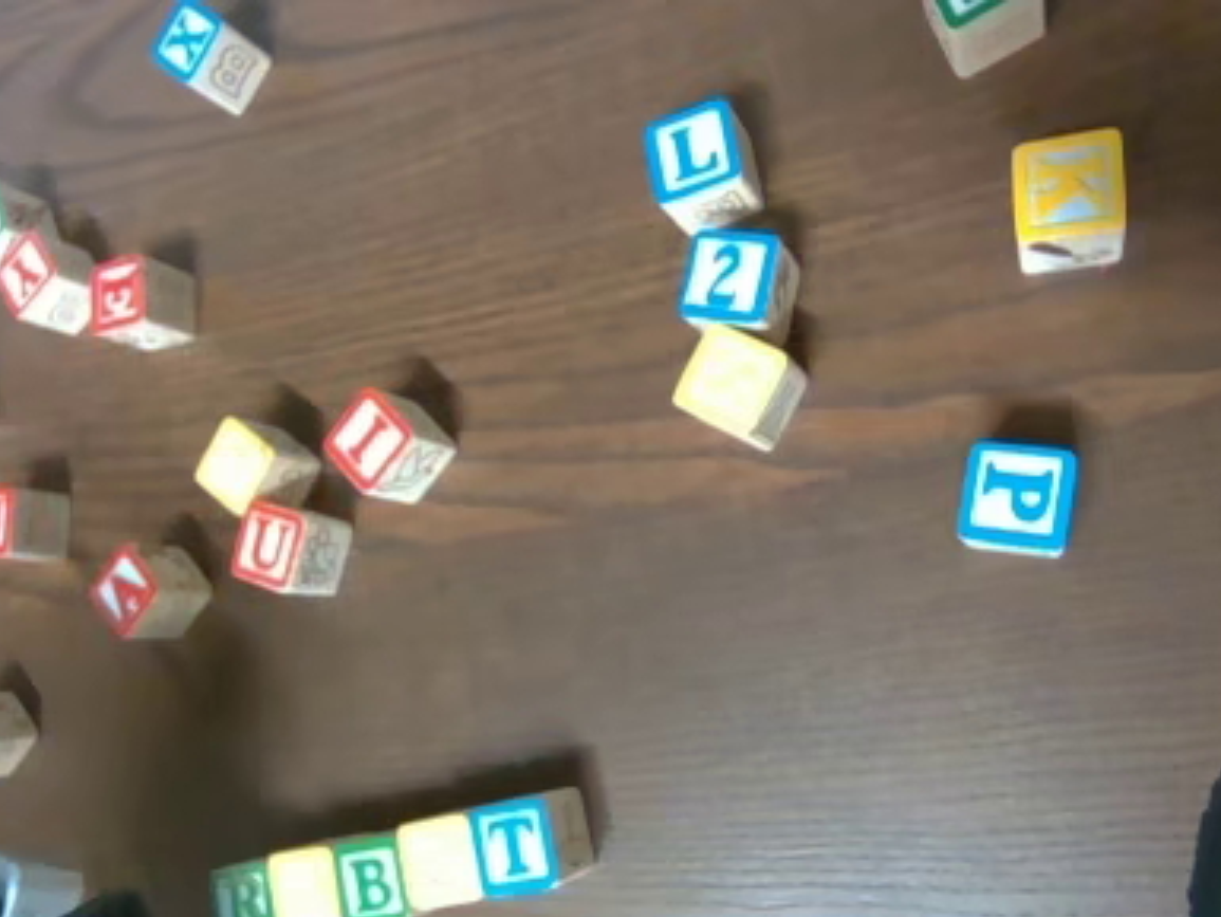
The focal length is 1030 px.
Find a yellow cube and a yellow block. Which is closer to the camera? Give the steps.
Yellow cube: at (1064, 169), depth ~ 29.9 cm
Yellow block: at (436, 842), depth ~ 36.1 cm
Comparison: 29.9 < 36.1
Answer: yellow cube
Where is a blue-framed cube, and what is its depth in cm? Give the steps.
Position in the image: (1016, 518)
Edge pixels: (965, 490), (1072, 505)
Span in the image = sqrt((1072 - 965)**2 + (505 - 490)**2) = 108 px
Real span ~ 3.0 cm
Distance = focal length * real span / span in the image = 1030 * 3.0 / 108 = 28.6 cm
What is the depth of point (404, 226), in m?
0.421
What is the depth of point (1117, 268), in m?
0.321
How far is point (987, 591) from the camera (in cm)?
32.9
